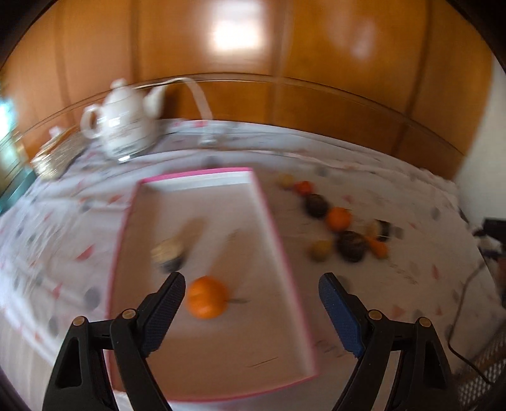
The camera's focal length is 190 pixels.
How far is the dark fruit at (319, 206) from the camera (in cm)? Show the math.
True span ≈ 3.9 cm
Opposite edges: (304, 202), (328, 209)
Apparent span = √((328 − 304)² + (209 − 202)²) = 25 px
Distance = focal length × true span / apparent span = 190 × 3.9 / 25 = 29.6 cm
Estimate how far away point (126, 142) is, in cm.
34.1
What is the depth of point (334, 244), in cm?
25.8
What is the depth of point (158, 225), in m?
0.248
